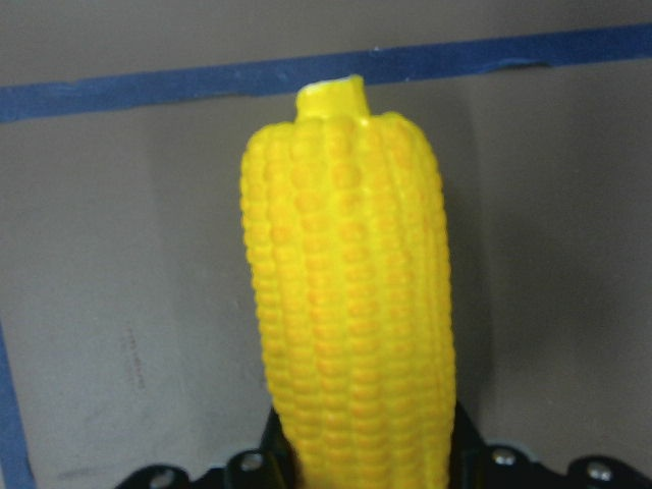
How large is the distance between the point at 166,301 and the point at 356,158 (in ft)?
0.27

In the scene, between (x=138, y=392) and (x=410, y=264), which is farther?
(x=138, y=392)

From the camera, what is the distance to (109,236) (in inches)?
5.77

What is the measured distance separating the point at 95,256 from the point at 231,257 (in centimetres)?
4.2

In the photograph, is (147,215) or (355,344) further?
(147,215)

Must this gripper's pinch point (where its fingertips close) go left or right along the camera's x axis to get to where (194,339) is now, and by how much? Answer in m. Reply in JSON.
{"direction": "left", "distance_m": 0.055}

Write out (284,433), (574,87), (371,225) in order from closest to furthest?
(371,225)
(284,433)
(574,87)

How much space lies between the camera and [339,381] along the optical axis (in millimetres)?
106

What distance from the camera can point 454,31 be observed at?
141 millimetres

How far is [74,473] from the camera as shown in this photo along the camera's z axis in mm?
158

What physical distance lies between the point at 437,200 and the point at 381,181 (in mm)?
15

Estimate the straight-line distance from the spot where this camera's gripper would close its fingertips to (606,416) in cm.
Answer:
8.4

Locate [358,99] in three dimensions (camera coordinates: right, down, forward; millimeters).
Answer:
(7, -35, 112)

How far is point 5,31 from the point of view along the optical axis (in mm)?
136

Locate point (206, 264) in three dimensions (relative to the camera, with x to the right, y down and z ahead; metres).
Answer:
(-0.038, 0.006, 0.149)

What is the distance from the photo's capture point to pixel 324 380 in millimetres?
107

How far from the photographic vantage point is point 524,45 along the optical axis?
14.2 cm

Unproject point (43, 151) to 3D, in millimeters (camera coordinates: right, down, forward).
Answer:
(-86, -29, 142)

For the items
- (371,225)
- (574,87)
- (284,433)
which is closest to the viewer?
(371,225)

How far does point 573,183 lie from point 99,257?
15.0cm

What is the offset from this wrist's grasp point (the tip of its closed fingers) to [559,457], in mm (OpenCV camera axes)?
(68, 16, 3)

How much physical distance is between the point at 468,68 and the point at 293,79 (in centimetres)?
5.3

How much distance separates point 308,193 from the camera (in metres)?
0.10

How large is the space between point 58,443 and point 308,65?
14.6 cm

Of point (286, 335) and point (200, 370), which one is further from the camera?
point (200, 370)

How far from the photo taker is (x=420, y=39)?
0.462 ft
